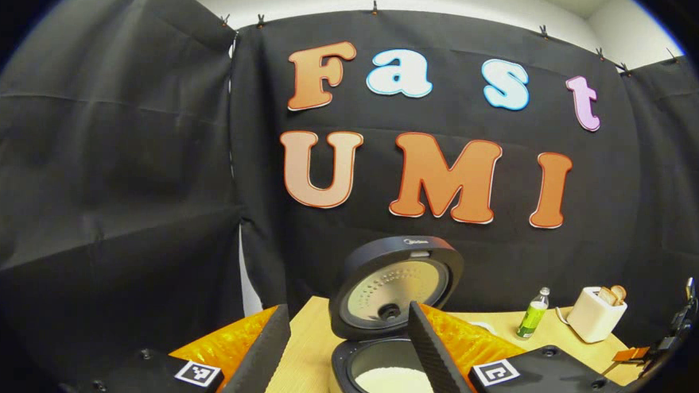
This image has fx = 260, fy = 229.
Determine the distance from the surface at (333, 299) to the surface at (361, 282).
approximately 2.2 in
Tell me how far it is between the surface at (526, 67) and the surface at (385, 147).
approximately 27.9 in
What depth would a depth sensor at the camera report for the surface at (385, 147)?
approximately 33.6 in
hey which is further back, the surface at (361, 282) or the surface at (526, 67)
the surface at (526, 67)
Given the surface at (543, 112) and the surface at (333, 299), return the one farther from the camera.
the surface at (543, 112)
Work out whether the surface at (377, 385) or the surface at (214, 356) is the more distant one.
the surface at (377, 385)
